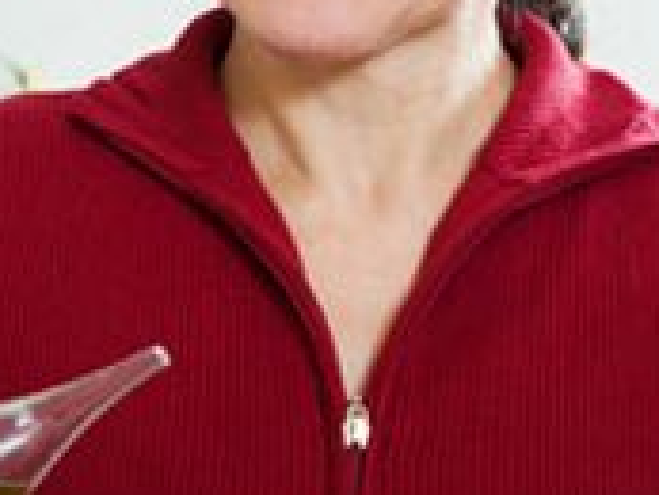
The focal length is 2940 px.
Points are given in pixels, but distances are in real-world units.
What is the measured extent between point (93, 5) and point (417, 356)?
168 cm

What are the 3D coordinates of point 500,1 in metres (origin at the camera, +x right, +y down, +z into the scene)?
(0.09, -0.14, 1.62)

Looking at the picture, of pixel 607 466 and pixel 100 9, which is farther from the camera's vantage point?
pixel 100 9

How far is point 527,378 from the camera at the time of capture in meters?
1.41

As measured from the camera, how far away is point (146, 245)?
56.8 inches

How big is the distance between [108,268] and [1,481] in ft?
1.74

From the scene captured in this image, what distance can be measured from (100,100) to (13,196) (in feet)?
0.21

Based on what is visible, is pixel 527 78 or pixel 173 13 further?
pixel 173 13

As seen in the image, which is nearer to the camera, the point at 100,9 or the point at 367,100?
the point at 367,100

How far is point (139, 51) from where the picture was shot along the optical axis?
3.01 metres

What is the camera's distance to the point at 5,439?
0.92 meters

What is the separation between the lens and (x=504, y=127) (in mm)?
1455

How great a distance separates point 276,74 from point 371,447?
0.70 ft

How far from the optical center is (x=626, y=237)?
145 centimetres

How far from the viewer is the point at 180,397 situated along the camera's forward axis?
1.41 meters

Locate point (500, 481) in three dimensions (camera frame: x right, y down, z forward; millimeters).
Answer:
(81, 110, 1390)

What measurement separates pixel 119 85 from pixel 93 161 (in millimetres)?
44

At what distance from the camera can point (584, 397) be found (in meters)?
1.42

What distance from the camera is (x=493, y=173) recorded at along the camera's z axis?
1.43m

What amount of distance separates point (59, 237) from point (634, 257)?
0.28m

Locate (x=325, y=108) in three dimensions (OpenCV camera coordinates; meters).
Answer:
(0.00, -0.07, 1.48)
